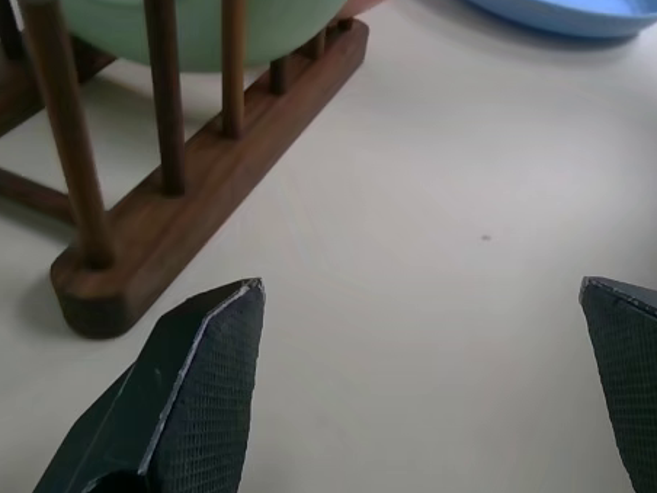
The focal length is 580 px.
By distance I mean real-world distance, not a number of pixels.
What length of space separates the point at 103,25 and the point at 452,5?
0.810ft

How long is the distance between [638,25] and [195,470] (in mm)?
403

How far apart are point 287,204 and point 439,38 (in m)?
0.180

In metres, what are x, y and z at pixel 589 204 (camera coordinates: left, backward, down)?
(-0.119, -0.252, -0.019)

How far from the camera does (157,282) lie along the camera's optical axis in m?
0.181

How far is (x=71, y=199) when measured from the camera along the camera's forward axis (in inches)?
6.01

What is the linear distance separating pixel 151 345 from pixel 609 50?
38.9 centimetres

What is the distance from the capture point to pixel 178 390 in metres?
0.067

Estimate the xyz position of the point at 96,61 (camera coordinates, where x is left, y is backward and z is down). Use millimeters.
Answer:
(105, -266, -84)

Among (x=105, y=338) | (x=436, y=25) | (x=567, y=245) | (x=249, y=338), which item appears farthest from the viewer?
(x=436, y=25)

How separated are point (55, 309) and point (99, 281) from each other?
0.094ft

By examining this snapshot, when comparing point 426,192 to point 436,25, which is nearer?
point 426,192

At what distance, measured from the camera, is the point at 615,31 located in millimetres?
361

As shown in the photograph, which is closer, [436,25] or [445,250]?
[445,250]

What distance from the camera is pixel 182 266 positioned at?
0.644 ft

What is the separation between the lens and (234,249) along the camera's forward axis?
0.211 m

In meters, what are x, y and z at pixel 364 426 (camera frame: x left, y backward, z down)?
(-0.010, -0.163, 0.052)

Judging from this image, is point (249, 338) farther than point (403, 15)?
No

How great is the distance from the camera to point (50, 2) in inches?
4.64

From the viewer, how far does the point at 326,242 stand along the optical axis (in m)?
0.218

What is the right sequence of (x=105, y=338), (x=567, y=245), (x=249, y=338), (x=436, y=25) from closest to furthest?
(x=249, y=338), (x=105, y=338), (x=567, y=245), (x=436, y=25)

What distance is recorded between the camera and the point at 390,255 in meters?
0.216

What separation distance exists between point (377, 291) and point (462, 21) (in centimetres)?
24.0
